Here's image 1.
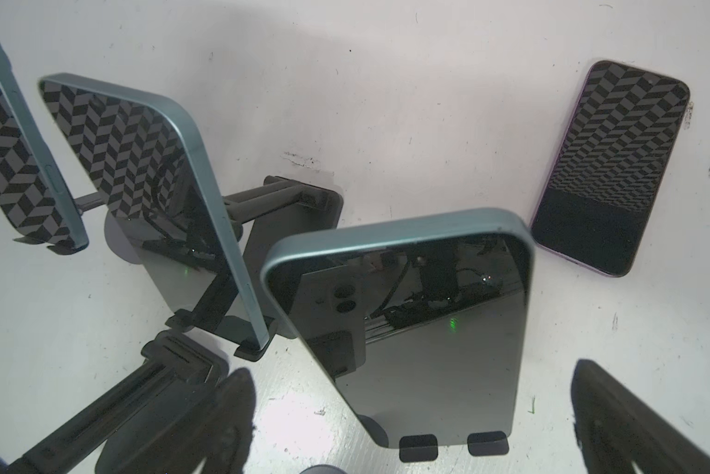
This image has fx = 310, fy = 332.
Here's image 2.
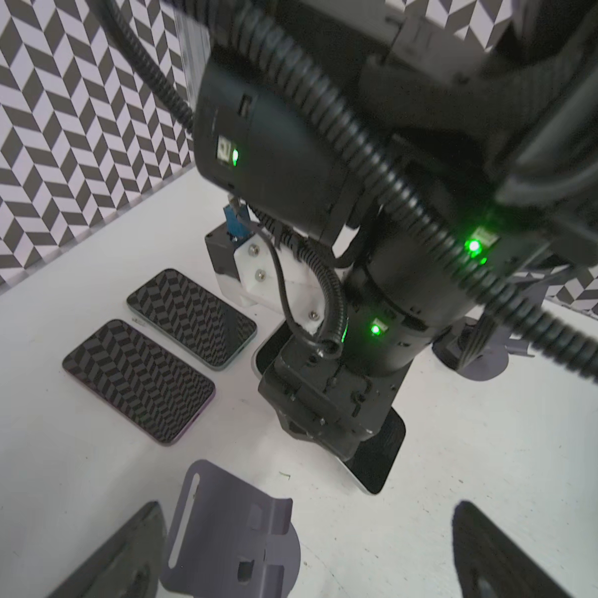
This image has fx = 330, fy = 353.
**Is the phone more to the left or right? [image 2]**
Left

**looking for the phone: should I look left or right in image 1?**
Right

